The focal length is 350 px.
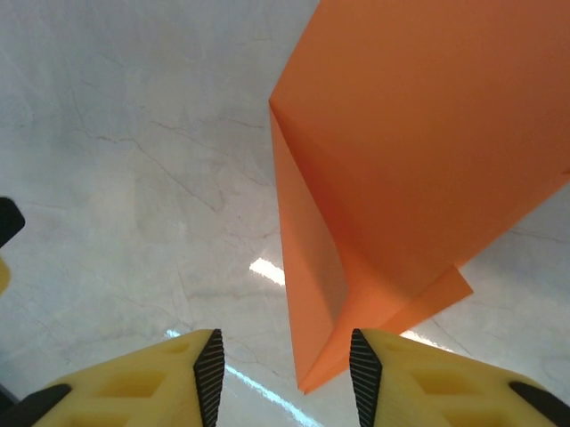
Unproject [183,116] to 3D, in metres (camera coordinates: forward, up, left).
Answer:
(0.164, 0.046, 0.046)

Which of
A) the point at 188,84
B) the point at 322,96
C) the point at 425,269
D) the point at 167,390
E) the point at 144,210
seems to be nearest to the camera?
the point at 167,390

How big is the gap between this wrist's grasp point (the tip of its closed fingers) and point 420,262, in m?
0.048

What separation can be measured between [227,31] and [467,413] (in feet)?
0.498

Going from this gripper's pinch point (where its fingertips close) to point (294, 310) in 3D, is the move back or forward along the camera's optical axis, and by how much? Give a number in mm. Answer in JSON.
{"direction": "forward", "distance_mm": 61}

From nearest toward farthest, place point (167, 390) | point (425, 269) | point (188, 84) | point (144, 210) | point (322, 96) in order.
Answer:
point (167, 390)
point (425, 269)
point (322, 96)
point (188, 84)
point (144, 210)

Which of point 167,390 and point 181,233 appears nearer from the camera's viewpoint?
point 167,390

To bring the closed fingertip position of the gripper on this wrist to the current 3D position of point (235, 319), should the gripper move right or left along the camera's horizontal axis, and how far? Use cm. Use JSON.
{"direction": "left", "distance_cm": 2.4}

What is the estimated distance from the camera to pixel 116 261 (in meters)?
0.201

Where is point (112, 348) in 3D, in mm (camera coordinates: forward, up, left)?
(216, -83, 105)

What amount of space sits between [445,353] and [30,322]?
0.934 ft

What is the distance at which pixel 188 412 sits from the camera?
65 millimetres

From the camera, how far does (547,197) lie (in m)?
0.110

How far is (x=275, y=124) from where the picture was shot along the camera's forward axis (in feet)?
0.475

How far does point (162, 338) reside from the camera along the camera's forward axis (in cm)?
19.6

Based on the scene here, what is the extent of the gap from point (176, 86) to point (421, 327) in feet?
0.488

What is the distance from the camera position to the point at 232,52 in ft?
0.485

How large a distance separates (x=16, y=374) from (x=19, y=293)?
75mm

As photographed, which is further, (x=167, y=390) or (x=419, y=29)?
(x=419, y=29)

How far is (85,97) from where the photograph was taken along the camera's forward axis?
18.9 centimetres

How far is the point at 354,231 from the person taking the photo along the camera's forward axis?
0.119 meters

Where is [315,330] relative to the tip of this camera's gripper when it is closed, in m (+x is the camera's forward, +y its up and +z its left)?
(0.049, -0.012, -0.013)

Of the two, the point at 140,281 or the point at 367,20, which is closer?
the point at 367,20

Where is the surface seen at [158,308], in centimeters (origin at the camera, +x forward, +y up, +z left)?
(19.3, -5.2, 6.8)

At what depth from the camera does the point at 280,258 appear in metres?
0.155

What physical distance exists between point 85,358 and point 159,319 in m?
0.081

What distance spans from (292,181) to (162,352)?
8.5 centimetres
